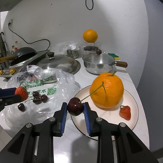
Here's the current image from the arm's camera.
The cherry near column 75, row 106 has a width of 2.3 centimeters.
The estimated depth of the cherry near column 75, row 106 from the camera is 10.9 centimeters.
